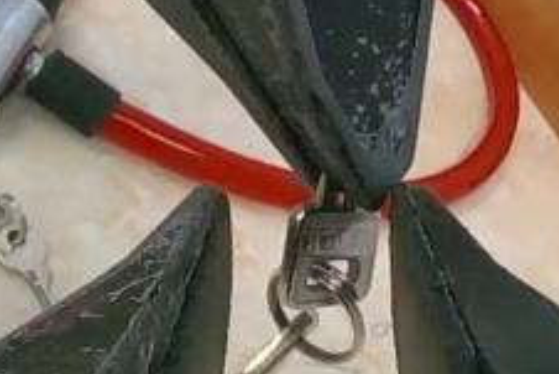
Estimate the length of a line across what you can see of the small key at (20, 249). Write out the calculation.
True span ≈ 2.1 cm
Edges: (0, 228), (51, 281)
Apparent span = √((51 − 0)² + (281 − 228)²) = 74 px
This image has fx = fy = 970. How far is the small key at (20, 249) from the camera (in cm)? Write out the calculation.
Distance = focal length × true span / apparent span = 970 × 2.1 / 74 = 27.5 cm
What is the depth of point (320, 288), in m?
0.159
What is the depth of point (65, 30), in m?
0.327
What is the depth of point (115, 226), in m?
0.290
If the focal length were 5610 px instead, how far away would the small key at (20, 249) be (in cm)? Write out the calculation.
Distance = focal length × true span / apparent span = 5610 × 2.1 / 74 = 159.2 cm
